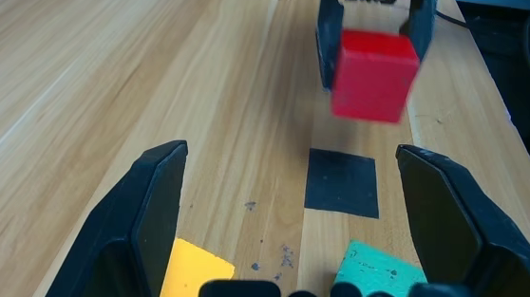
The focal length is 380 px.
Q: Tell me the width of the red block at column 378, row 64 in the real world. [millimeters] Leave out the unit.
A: 43
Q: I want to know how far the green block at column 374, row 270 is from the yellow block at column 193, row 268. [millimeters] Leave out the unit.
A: 88
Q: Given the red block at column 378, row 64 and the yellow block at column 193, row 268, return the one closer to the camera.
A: yellow block
